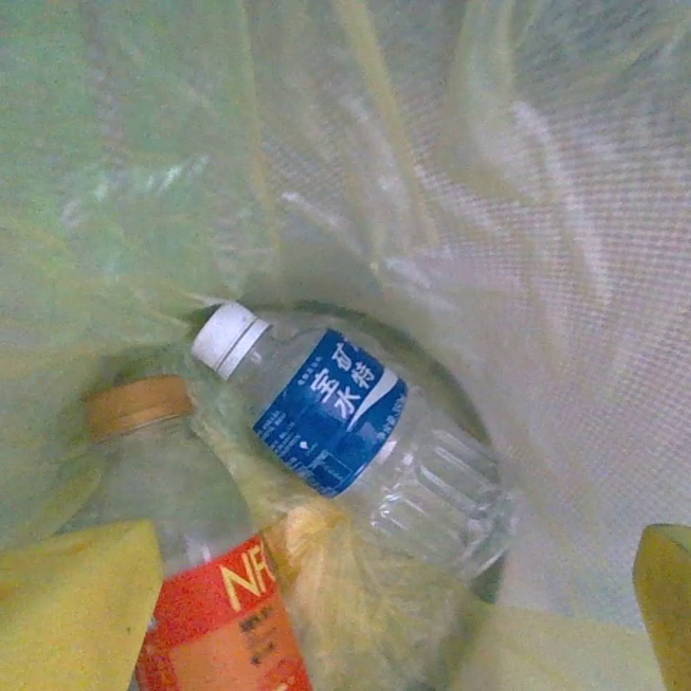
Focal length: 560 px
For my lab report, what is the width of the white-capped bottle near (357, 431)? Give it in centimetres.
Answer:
5.9 centimetres
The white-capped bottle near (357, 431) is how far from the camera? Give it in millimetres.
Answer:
229 millimetres
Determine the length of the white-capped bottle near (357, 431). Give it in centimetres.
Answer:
16.0 centimetres
